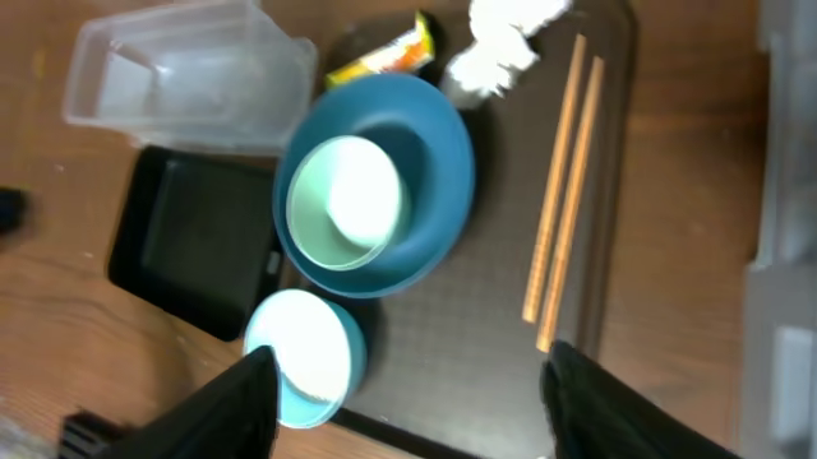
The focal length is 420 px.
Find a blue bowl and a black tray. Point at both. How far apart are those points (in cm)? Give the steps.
Blue bowl: pixel (389, 109), depth ≈ 39.2 cm
Black tray: pixel (197, 256), depth ≈ 51.7 cm
Gap in the image plane ≈ 28.7 cm
Depth gap = 51.7 - 39.2 = 12.5 cm
Total distance = sqrt(gap in the image plane^2 + depth gap^2) = sqrt(28.7^2 + 12.5^2) = 31.3 cm
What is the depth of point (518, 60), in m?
0.339
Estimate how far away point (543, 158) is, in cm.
34.5
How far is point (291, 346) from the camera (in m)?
0.410
